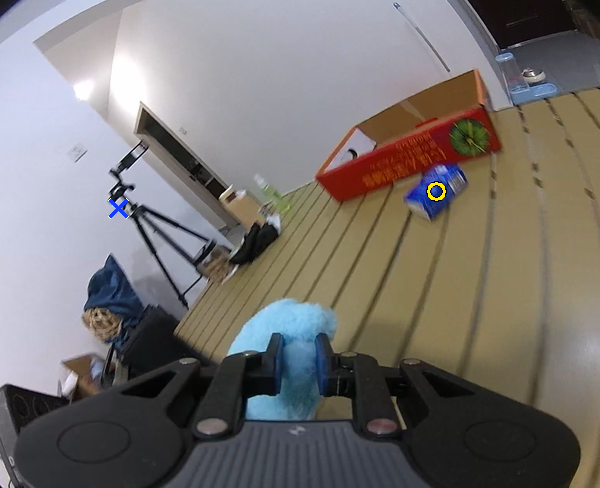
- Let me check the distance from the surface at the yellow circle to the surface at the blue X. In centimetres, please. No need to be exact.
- 148cm.
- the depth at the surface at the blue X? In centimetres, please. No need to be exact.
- 129cm.
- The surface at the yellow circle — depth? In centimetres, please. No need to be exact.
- 31cm.
